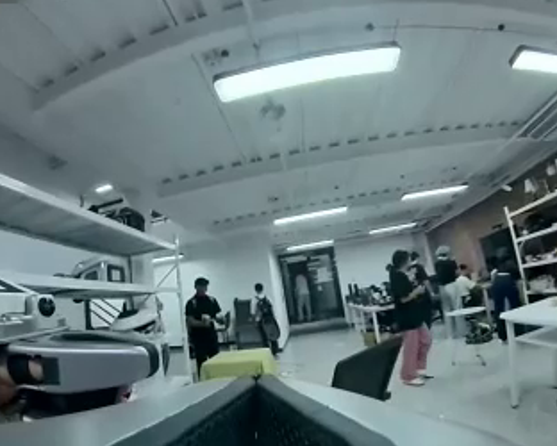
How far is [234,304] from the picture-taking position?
15.360ft

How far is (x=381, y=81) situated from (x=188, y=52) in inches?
66.11

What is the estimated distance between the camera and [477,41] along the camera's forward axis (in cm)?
177.9

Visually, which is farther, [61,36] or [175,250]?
[175,250]

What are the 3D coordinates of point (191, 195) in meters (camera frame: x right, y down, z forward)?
(-1.171, -0.386, 3.534)

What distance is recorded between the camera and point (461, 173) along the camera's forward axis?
4302 millimetres

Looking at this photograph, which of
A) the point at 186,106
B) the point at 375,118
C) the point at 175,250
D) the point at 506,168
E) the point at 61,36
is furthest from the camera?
the point at 506,168

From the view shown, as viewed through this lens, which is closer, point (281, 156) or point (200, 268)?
point (281, 156)

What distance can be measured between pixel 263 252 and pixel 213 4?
390.1cm

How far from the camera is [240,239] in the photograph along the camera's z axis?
4875 millimetres

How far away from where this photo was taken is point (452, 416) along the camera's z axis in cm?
174.4

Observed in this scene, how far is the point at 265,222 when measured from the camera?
15.226ft

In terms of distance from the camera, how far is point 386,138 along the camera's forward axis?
10.454 feet

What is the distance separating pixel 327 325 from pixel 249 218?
8.036 ft

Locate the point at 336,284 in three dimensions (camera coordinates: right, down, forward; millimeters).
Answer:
(1056, 1103, 4736)

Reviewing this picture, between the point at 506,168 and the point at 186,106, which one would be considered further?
the point at 506,168

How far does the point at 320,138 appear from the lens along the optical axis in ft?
9.980

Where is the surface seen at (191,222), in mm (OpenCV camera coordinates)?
(-1465, -25, 4412)

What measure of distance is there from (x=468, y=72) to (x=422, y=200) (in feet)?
8.850

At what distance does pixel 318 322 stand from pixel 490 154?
4020 millimetres

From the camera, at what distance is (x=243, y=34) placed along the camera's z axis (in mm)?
1415

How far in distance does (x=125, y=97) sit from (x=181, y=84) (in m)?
0.476

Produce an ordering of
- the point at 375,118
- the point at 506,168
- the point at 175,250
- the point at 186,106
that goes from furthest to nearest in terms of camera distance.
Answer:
the point at 506,168 → the point at 375,118 → the point at 175,250 → the point at 186,106
